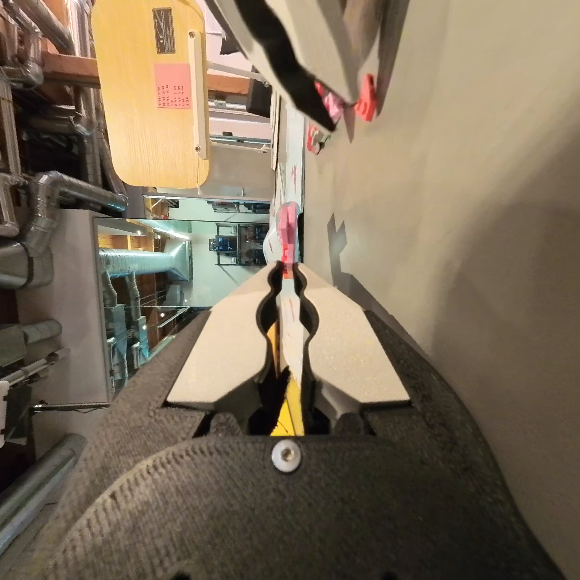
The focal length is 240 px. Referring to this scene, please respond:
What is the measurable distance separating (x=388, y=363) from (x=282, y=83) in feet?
0.466

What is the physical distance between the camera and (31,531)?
2.425 m

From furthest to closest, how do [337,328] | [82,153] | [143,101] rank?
1. [82,153]
2. [143,101]
3. [337,328]

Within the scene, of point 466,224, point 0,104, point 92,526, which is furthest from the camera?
point 0,104

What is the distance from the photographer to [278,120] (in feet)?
1.577

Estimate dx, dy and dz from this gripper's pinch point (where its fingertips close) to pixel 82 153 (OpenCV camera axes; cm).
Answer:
(-250.7, -163.0, 278.9)

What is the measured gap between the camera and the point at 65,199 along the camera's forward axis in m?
2.718

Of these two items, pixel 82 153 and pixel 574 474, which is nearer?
pixel 574 474

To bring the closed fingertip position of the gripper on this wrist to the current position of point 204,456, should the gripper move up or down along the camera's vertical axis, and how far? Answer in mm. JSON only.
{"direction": "down", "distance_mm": 49}

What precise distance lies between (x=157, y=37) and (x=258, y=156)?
4.056 meters

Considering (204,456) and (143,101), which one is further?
(143,101)

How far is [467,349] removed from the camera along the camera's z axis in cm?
6.4

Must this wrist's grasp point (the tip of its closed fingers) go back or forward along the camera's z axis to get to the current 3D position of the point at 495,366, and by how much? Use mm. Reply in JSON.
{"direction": "back", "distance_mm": 95}

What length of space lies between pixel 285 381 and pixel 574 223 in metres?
0.348

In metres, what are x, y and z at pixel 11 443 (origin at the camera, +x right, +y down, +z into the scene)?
(-2.959, 1.633, 2.581)

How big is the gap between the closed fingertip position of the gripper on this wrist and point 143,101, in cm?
61.5

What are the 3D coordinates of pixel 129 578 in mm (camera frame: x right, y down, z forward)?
(-24, 43, 36)

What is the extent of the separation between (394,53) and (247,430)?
262mm

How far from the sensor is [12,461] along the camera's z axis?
101.44 inches

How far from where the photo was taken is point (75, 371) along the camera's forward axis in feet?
8.934

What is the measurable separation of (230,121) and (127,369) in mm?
4359

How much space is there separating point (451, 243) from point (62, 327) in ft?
11.826

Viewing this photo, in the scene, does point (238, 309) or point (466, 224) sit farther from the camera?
point (238, 309)

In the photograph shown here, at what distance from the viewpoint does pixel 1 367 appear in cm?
199.3

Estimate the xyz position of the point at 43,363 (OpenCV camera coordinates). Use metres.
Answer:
(-2.353, 0.702, 2.321)

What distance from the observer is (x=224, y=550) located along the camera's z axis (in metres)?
0.039

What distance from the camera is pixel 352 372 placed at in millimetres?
72
